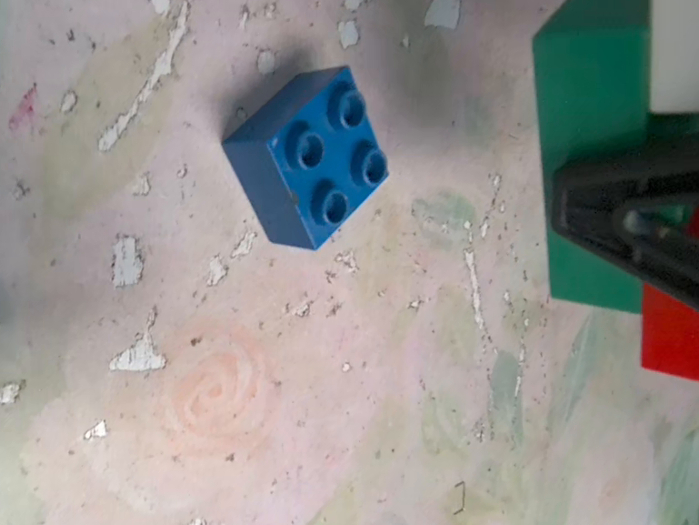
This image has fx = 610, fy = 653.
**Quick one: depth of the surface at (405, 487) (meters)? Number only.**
0.240

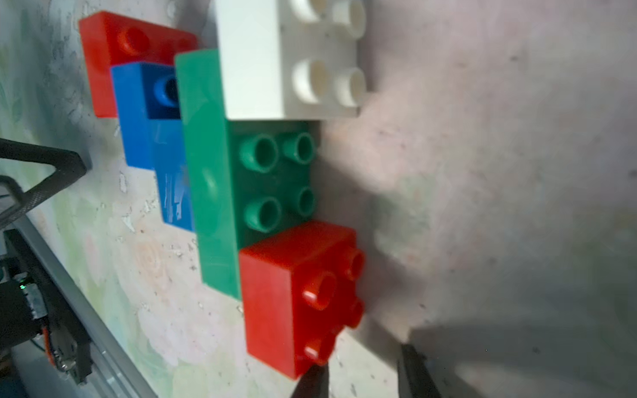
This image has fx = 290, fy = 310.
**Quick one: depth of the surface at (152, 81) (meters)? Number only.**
0.100

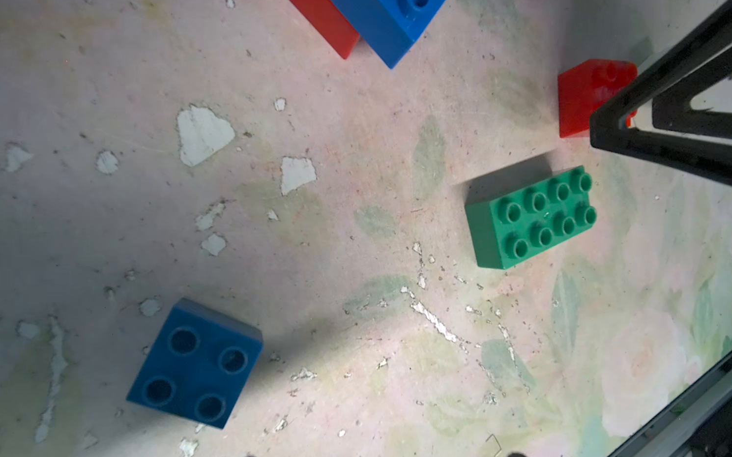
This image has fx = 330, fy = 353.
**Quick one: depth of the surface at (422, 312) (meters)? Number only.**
0.157

